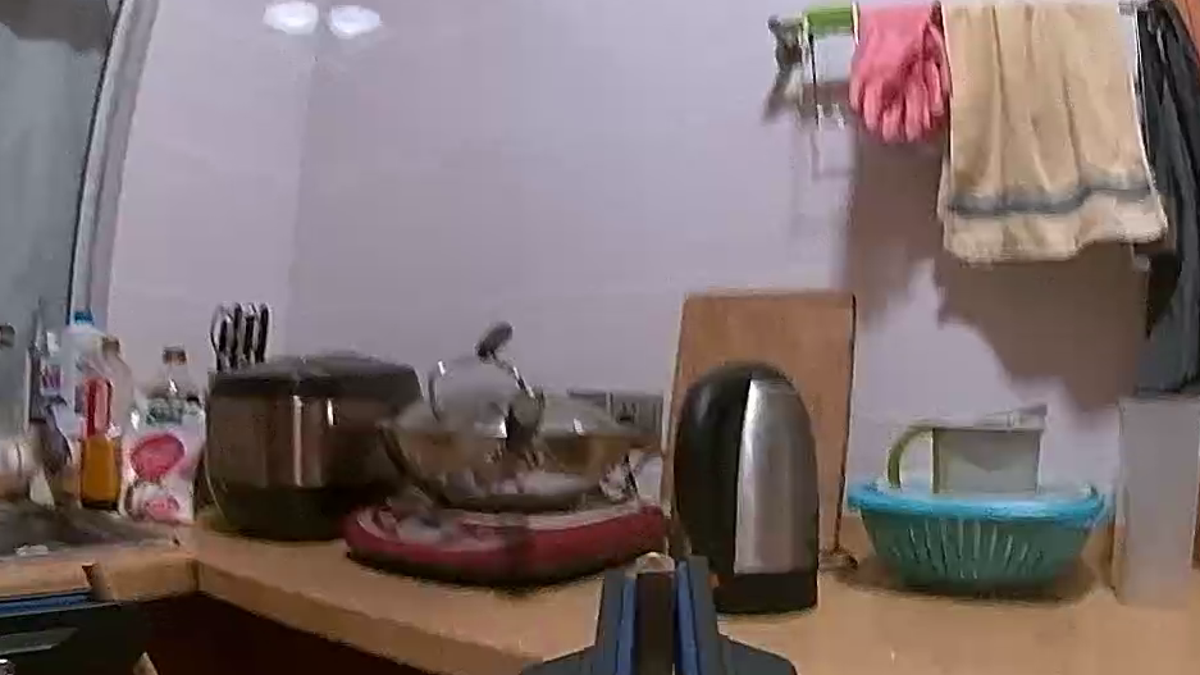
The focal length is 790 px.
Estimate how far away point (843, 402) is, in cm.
101.7
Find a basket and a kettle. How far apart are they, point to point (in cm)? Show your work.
Basket: pixel (948, 542), depth ≈ 73.4 cm
Kettle: pixel (742, 432), depth ≈ 69.6 cm
Offset across the image ≈ 24.2 cm
Depth offset = 73.4 − 69.6 = 3.8 cm
Total distance = √(offset across the image² + depth offset²) = √(24.2² + 3.8²) = 24.5 cm
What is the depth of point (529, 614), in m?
0.700
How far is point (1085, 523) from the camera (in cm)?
68.8
